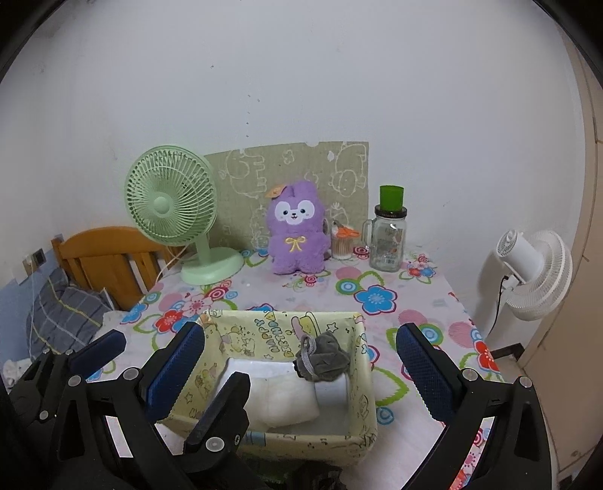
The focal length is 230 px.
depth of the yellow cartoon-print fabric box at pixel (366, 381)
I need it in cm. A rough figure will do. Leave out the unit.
18
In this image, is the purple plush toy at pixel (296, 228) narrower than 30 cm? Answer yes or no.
yes
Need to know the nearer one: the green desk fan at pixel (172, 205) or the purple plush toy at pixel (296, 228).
green desk fan
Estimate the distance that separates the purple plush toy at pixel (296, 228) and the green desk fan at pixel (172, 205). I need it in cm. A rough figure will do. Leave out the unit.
27
